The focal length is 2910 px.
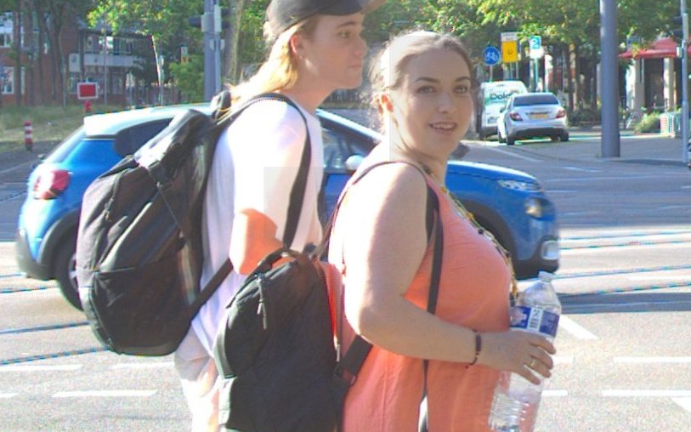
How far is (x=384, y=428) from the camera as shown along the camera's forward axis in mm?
5351

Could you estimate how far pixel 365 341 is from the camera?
523 centimetres

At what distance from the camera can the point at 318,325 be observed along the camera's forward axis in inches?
214

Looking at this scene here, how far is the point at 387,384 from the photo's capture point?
5.24m

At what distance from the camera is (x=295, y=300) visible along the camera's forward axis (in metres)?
5.51

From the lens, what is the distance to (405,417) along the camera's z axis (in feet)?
17.6

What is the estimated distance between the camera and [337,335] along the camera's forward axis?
5.35 m

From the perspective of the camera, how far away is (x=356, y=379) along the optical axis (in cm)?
534
